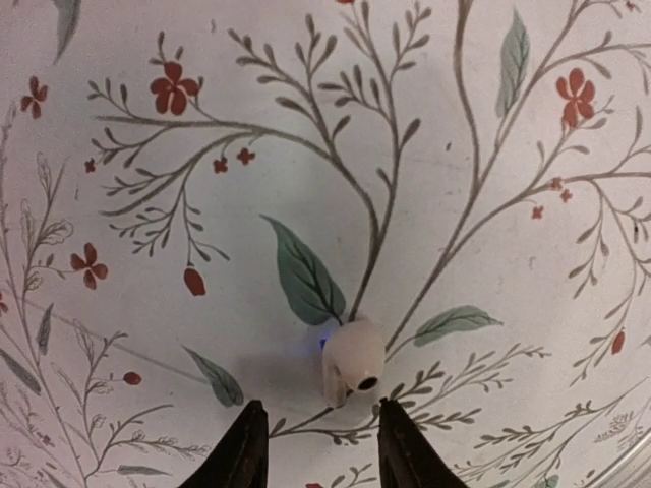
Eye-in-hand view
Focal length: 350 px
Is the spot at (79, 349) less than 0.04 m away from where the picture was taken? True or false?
False.
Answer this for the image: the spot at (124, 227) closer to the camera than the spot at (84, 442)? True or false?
True.
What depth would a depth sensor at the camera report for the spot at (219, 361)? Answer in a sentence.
The z-distance from the camera to the spot at (219, 361) is 0.097 m.
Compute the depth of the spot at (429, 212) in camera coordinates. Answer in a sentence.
The spot at (429, 212) appears at a camera distance of 0.082 m.
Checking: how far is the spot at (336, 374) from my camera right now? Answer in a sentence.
Relative to the camera, the spot at (336, 374) sits at a depth of 0.093 m.
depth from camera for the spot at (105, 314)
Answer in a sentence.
From the lens, the spot at (105, 314) is about 0.093 m away.
